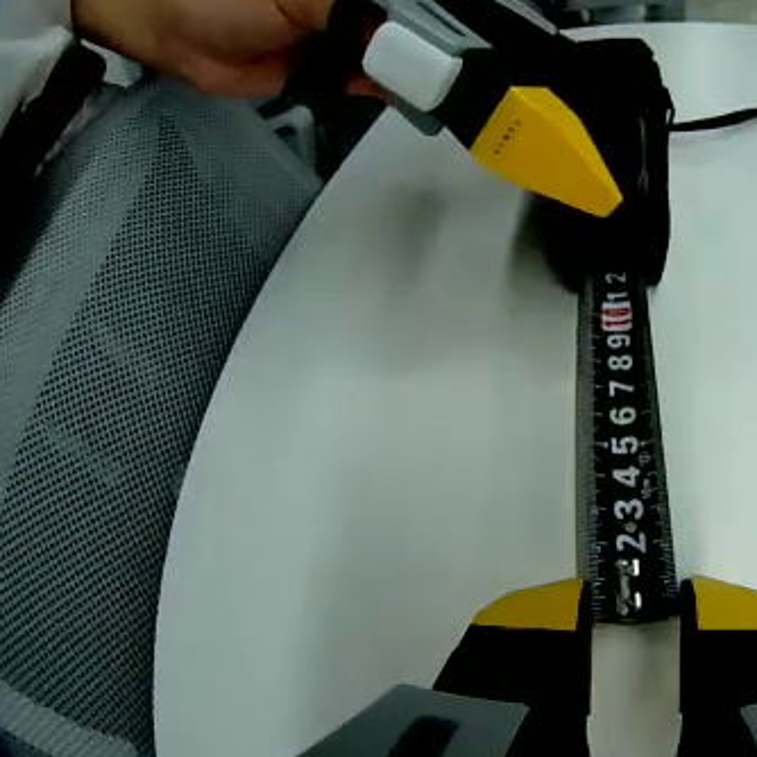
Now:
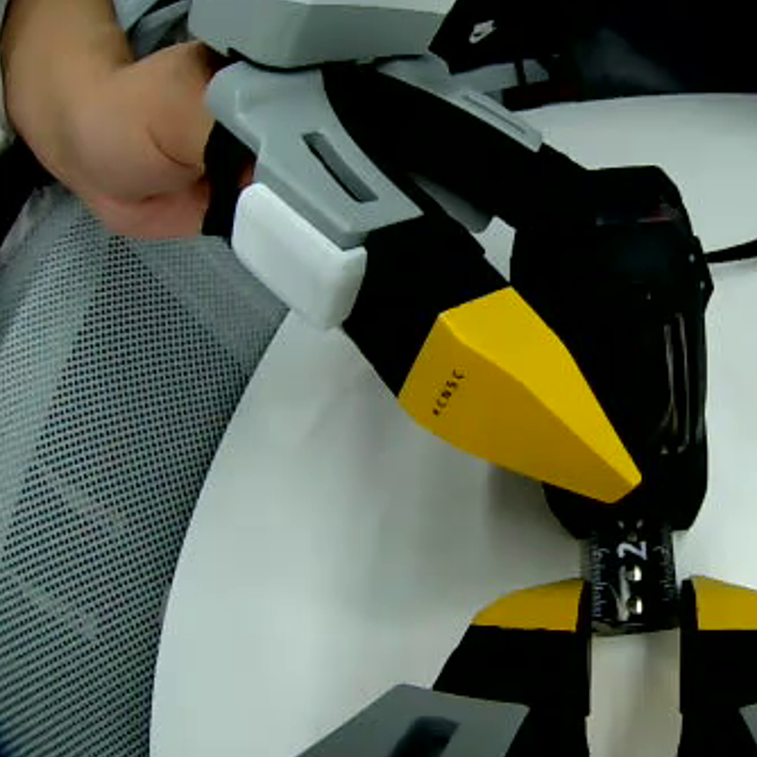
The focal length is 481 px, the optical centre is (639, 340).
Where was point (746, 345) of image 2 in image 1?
[704, 188]
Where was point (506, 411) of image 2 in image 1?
[536, 142]
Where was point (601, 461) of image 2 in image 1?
[593, 180]
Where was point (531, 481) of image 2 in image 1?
[533, 273]
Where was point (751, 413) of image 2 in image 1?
[706, 229]
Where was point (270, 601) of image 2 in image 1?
[302, 390]
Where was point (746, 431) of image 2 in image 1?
[702, 239]
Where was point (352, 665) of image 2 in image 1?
[374, 420]
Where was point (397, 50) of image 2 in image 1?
out of view
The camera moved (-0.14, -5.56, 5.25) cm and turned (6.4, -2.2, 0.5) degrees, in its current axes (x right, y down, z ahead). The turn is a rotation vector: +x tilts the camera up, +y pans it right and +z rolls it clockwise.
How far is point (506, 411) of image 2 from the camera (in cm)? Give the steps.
Match in image 1: (536, 142)
Lens distortion: too large to triangulate
Estimated depth ≈ 8.4 cm
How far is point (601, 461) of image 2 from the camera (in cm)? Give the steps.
Match in image 1: (593, 180)
Lens distortion: small
Corrected for the turn = (593, 180) rotated by (-6.4, 2.2, -0.5) degrees = (612, 238)
Shift in y = 238 − 461 = -223 px
Pixels from centre = 238 − 340 = -102 px
Depth = (focal length × move down − pixels from centre × move ahead) ÷ shift = (481 × (-5.56) − (-102) × 5.25) ÷ (-223) = (-2674.36 − (-535.5)) ÷ (-223) = -2138.86 ÷ (-223) = 9.6 cm
